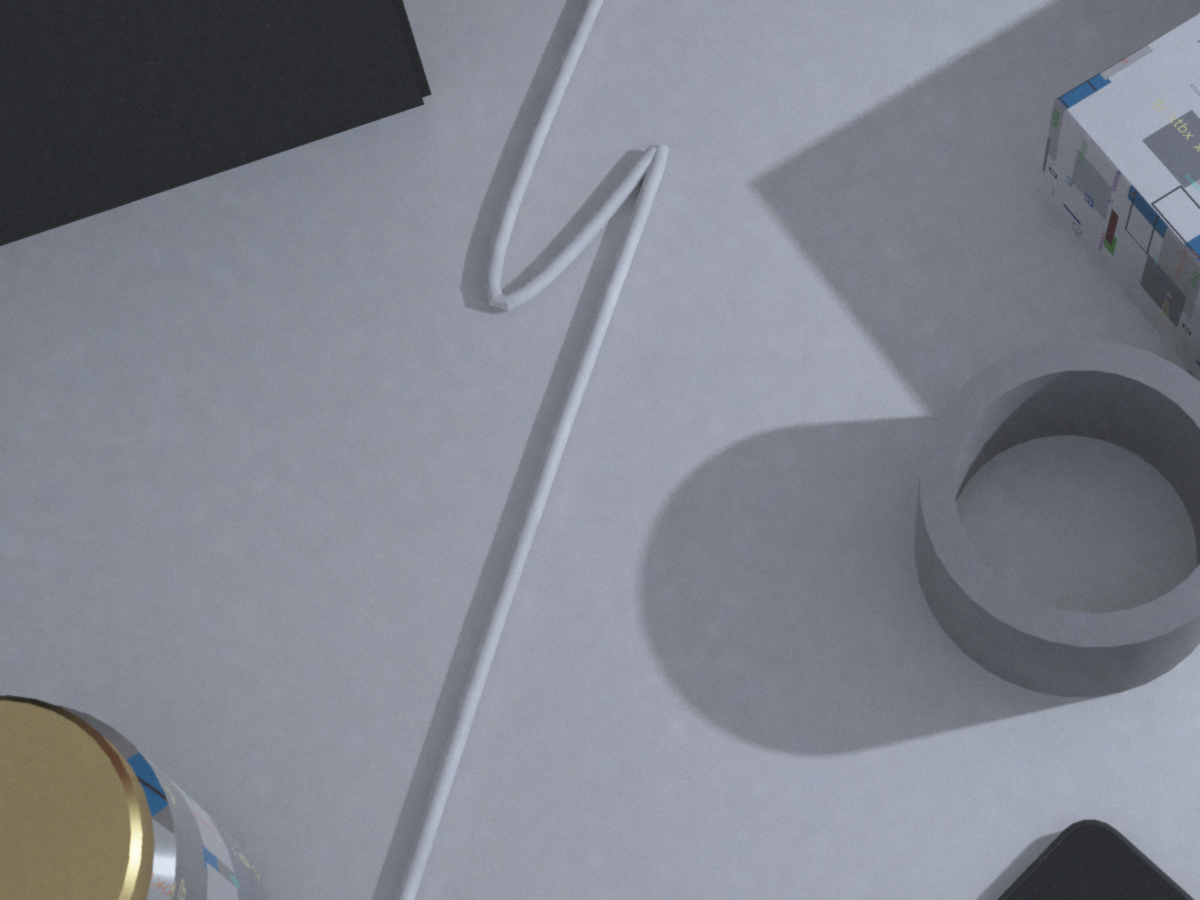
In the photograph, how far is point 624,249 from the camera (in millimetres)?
724

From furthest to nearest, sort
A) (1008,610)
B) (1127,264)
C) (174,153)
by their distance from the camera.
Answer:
(174,153)
(1127,264)
(1008,610)

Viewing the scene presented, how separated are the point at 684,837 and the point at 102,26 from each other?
304 mm

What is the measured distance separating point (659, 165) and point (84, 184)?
195 mm

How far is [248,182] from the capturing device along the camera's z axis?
755 mm

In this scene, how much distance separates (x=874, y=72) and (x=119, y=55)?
254 mm

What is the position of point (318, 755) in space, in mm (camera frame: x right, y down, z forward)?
(-87, 94, 670)

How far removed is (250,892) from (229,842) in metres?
0.01

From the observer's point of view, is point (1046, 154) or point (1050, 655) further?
point (1046, 154)

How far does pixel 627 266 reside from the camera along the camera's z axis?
28.46 inches

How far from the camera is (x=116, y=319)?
73.8cm

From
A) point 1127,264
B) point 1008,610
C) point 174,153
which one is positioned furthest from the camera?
point 174,153

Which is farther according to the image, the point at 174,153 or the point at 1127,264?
the point at 174,153

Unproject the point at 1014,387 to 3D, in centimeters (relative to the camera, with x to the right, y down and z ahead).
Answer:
(12.3, -1.8, 64.4)

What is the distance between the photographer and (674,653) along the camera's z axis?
2.205 ft

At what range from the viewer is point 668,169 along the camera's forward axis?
741 mm

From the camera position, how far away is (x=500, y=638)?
67.9 cm

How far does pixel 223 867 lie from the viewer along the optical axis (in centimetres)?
59.7

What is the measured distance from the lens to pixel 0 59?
668 mm

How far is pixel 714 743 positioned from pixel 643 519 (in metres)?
0.08

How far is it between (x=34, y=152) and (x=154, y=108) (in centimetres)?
4.2

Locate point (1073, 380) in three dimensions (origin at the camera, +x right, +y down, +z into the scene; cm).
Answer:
(14.2, -2.1, 65.1)

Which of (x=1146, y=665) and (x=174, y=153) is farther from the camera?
(x=174, y=153)
